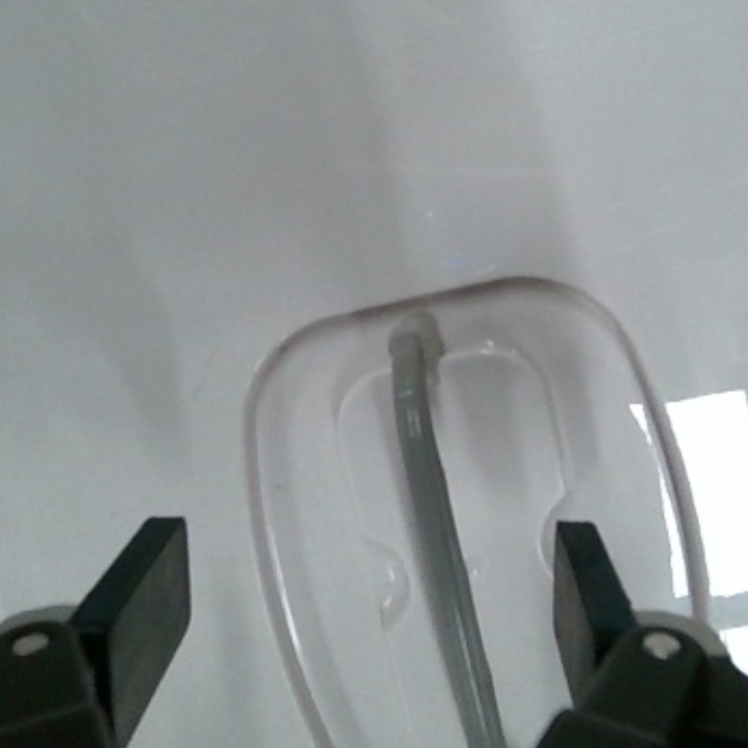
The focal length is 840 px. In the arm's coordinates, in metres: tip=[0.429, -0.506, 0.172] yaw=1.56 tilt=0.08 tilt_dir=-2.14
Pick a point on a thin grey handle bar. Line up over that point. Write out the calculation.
Thin grey handle bar: at (439, 497)
Going straight down, the gripper lands at: (384, 533)
Error right in the picture ≈ 0.013 m
Error up in the picture ≈ 0.009 m
Picture right, in the arm's axes = (cos(yaw), sin(yaw)) = (cos(1.56), sin(1.56)) = (0.011, 1.000)
Picture up, in the arm's axes = (-sin(yaw), cos(yaw)) = (-1.000, 0.011)
Move = error right * picture right + error up * picture up = 0.013 * (0.011, 1.000) + 0.009 * (-1.000, 0.011) = (-0.009, 0.013) m
Goal = tip + move = (0.429, -0.506) + (-0.009, 0.013) = (0.420, -0.493) m
Length of the move = sqrt((-0.009)^2 + 0.013^2) = 0.016 m
Lined up before moving (within 0.02 m)? 0.016 < 0.02, so yes
